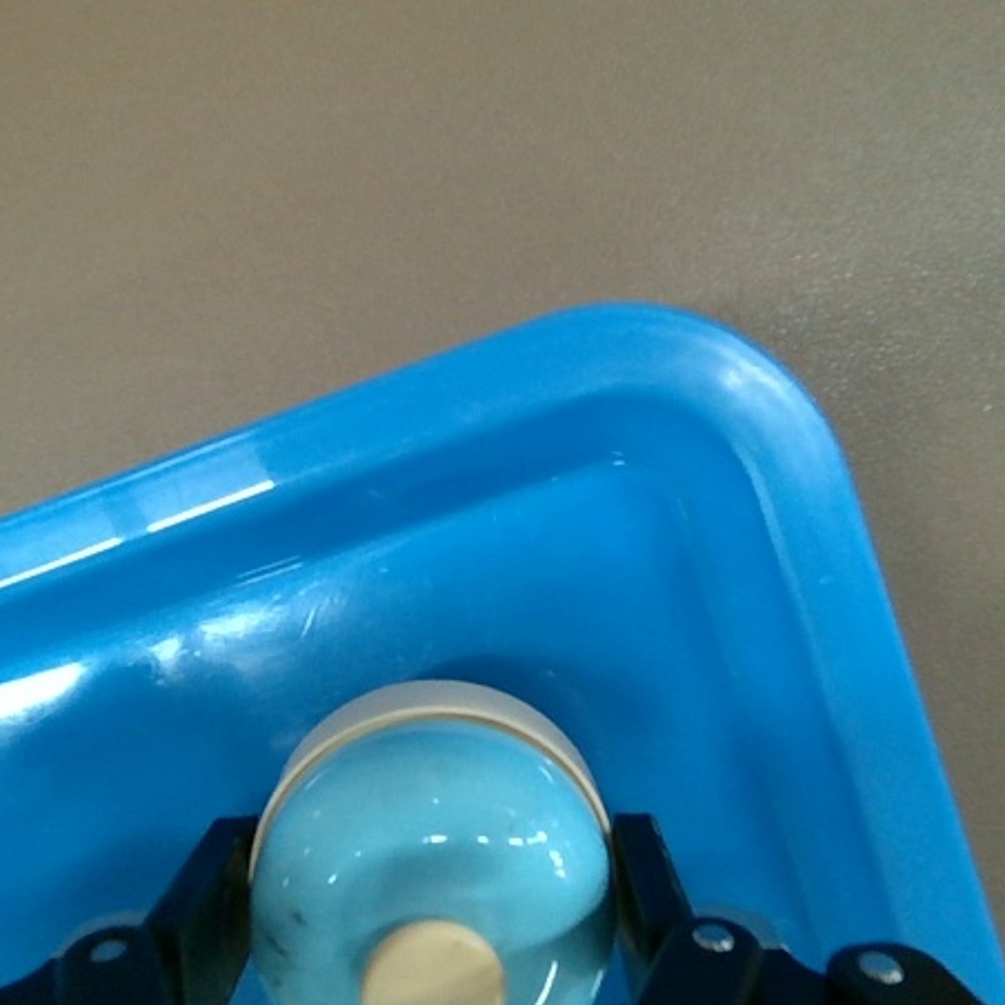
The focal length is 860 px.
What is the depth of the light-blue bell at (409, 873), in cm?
13.3
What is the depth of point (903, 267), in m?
0.158
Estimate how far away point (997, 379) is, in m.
0.156
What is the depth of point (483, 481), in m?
0.157
